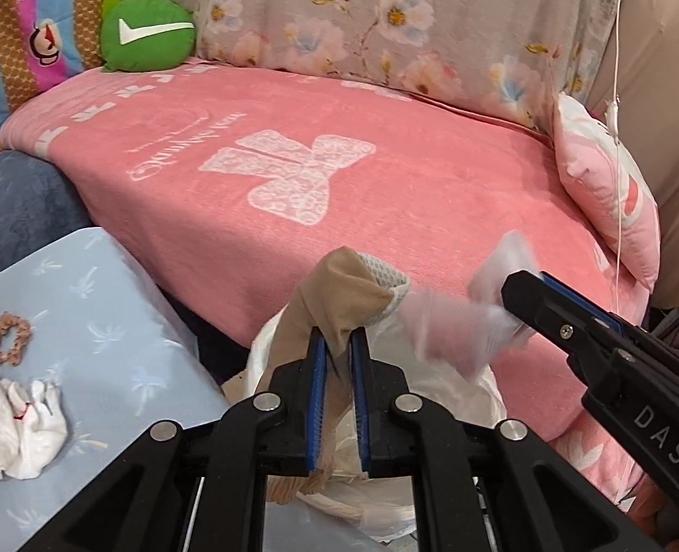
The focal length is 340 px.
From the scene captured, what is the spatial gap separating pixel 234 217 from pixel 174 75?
732mm

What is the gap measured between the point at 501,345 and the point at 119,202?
56.5cm

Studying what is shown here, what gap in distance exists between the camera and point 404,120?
0.685 meters

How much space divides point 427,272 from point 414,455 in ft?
1.103

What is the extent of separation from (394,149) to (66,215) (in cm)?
73.0

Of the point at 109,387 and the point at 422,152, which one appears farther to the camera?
the point at 422,152

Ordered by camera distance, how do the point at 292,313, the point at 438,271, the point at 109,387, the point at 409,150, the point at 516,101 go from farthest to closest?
the point at 516,101, the point at 409,150, the point at 438,271, the point at 109,387, the point at 292,313

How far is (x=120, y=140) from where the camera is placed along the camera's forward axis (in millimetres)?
498

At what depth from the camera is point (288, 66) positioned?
894mm

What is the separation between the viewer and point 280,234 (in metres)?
0.399

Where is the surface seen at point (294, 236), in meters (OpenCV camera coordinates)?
(-0.054, -0.047, 0.399)

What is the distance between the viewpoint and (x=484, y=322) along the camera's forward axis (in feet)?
0.456

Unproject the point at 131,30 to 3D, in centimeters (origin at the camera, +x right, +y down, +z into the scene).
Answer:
(-69.1, -78.7, 72.9)

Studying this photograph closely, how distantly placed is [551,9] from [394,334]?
0.893 m

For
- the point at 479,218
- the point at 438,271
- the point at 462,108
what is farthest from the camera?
the point at 462,108

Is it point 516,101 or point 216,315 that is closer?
point 216,315

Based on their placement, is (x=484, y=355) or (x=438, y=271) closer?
(x=484, y=355)

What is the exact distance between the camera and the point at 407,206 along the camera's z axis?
0.472 meters

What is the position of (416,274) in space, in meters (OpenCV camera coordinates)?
(0.089, -0.001, 0.384)

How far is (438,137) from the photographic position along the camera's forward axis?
659 millimetres

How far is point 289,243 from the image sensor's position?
39.5 centimetres

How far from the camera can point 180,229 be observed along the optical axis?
1.430 feet

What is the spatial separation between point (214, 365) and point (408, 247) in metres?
0.380
